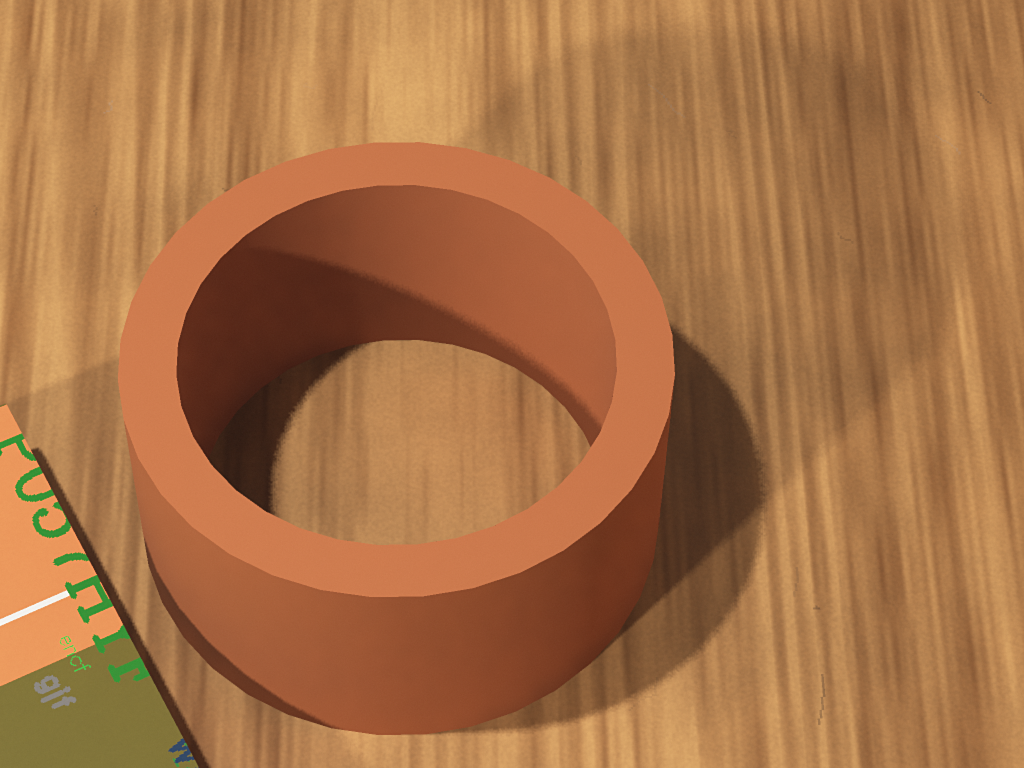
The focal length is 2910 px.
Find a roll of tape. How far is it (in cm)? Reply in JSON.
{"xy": [376, 280], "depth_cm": 54.6}
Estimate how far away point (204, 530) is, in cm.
48.1
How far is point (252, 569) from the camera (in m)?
0.479
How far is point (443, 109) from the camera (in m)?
0.596
